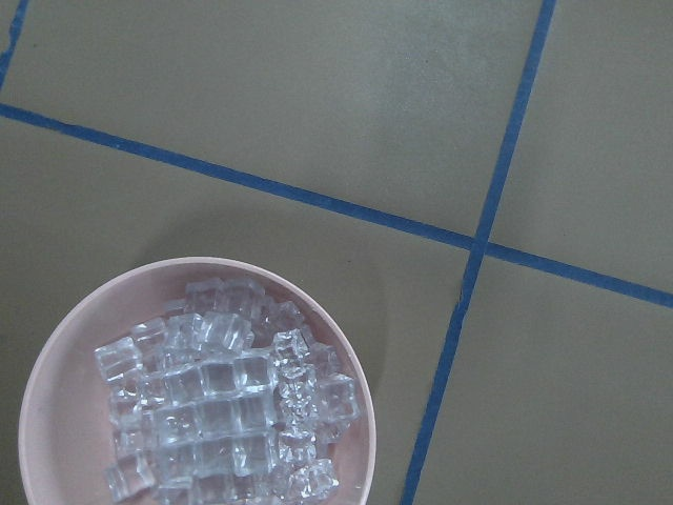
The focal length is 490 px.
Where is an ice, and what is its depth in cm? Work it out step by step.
Location: (129, 478)
Edge pixels: (109, 484), (149, 467)
Apparent size = √((149 - 109)² + (484 - 467)²) = 43 px
Actual size ≈ 2.9 cm
Distance = focal length · actual size / apparent size = 490 · 2.9 / 43 = 33.0 cm
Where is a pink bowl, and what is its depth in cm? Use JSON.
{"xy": [66, 451], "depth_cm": 30.3}
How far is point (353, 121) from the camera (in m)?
0.375
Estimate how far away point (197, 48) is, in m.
0.385
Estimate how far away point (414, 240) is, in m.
0.368
